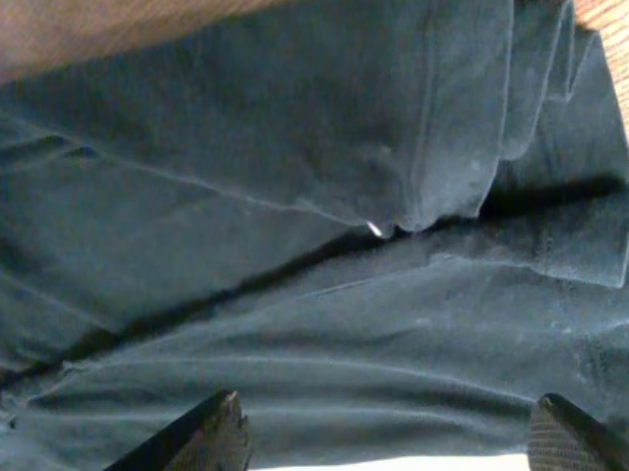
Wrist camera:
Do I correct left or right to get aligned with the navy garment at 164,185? left
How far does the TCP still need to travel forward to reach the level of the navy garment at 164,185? about 5.2 inches
